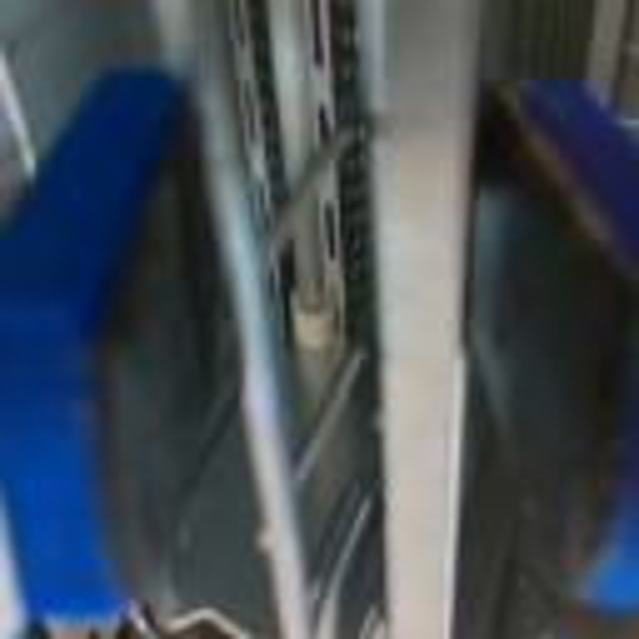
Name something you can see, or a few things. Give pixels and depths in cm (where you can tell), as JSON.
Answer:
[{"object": "silver bar", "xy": [411, 351]}, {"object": "clamp", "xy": [312, 326], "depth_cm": 21.6}]

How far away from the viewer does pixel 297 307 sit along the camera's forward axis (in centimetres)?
21.6

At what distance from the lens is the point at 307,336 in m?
0.219
